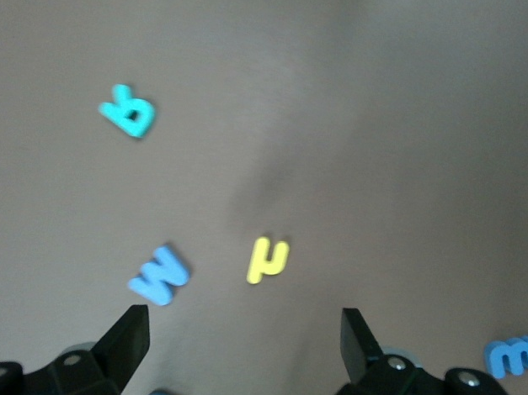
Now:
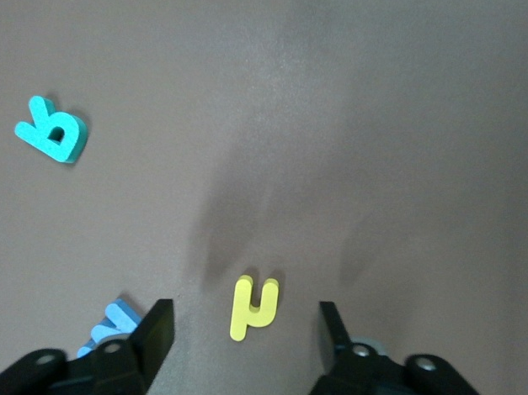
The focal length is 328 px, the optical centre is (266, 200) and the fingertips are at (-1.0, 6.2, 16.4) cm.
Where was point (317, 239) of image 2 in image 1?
[319, 216]
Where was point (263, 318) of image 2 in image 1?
[274, 268]
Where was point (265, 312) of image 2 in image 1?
[276, 264]
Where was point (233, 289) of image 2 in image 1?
[252, 246]
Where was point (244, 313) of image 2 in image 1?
[259, 263]
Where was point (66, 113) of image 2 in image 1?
[140, 100]
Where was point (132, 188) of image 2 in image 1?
[186, 163]
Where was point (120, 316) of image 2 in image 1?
[165, 258]
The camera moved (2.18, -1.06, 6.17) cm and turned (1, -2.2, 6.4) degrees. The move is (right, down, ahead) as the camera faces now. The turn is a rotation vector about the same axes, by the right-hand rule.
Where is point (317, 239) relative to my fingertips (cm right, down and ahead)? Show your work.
Match in image 1: (319, 216)
Lens distortion: small
Without the rotation = (319, 216) rotated by (-1, 2.2, -6.4) degrees = (334, 215)
Disparity in y = 215 − 239 = -24 px
Pixels from centre = 215 − 200 = 15 px
Depth = (focal length × move down − pixels from centre × move ahead) / disparity = (328 × (-1.06) − 15 × 6.17) / (-24) = (-347.68 − 92.55) / (-24) = -440.23 / (-24) = 18.3 cm
Right of the camera = (x − centre x) × depth / focal length = (317 − 266) × 18.3 / 328 = 2.8 cm
Down from the camera = (y − centre y) × depth / focal length = (239 − 200) × 18.3 / 328 = 2.2 cm
Offset = (right, down, depth) − fingertips = (2.8, 2.2, 18.3) − (-1.0, 6.2, 16.4) = (3.8, -4.0, 1.9) cm
Between the fingers? no
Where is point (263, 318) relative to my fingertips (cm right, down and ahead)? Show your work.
Match in image 1: (274, 268)
Lens distortion: small
Without the rotation = (274, 268) rotated by (-1, 2.2, -6.4) degrees = (295, 272)
Disparity in y = 272 − 318 = -46 px
Pixels from centre = 272 − 200 = 72 px
Depth = (focal length × move down − pixels from centre × move ahead) / disparity = (328 × (-1.06) − 72 × 6.17) / (-46) = (-347.68 − 444.24) / (-46) = -791.92 / (-46) = 17.2 cm
Right of the camera = (x − centre x) × depth / focal length = (263 − 266) × 17.2 / 328 = -0.2 cm
Down from the camera = (y − centre y) × depth / focal length = (318 − 200) × 17.2 / 328 = 6.2 cm
Offset = (right, down, depth) − fingertips = (-0.2, 6.2, 17.2) − (-1.0, 6.2, 16.4) = (0.8, 0.0, 0.8) cm
Between the fingers? maybe
